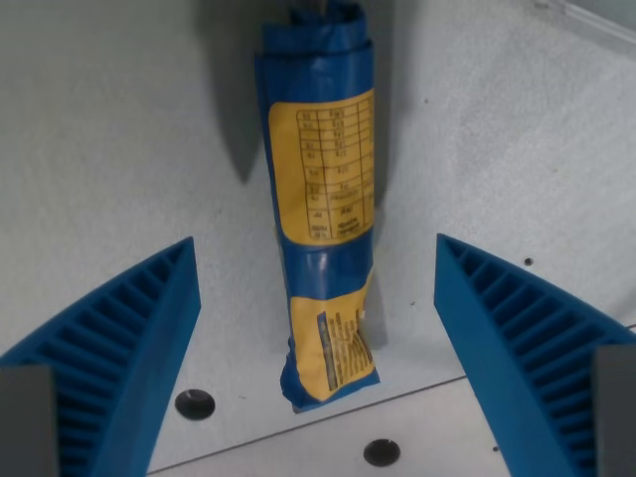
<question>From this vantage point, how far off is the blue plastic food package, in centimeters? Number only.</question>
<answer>17.8</answer>
